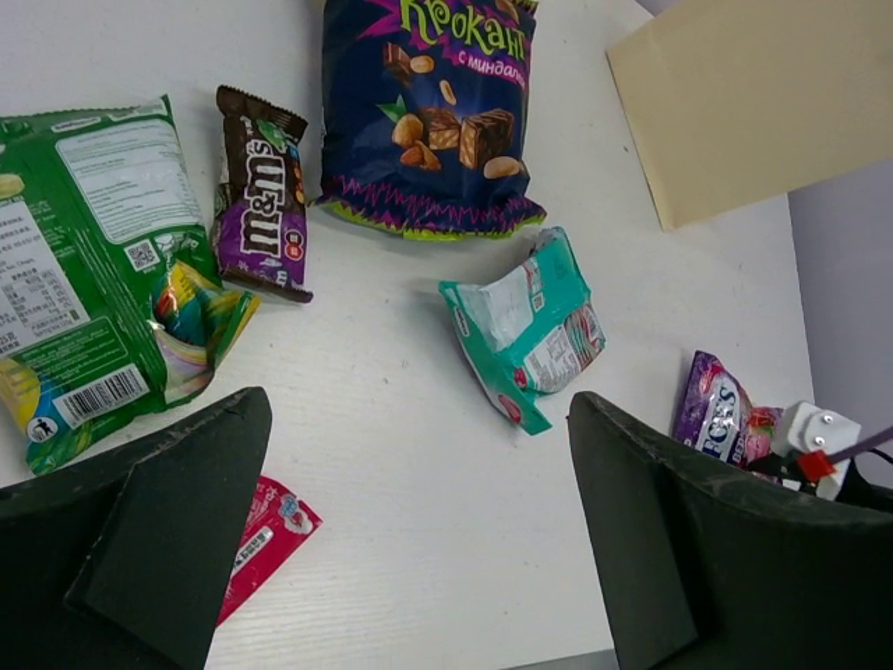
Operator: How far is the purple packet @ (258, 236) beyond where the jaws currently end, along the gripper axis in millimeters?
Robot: approximately 165 mm
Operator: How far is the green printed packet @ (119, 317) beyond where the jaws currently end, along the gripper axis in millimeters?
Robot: approximately 86 mm
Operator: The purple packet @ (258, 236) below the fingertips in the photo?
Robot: no
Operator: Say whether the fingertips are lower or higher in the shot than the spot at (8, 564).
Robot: higher
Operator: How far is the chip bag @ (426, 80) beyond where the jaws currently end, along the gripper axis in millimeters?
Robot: approximately 275 mm
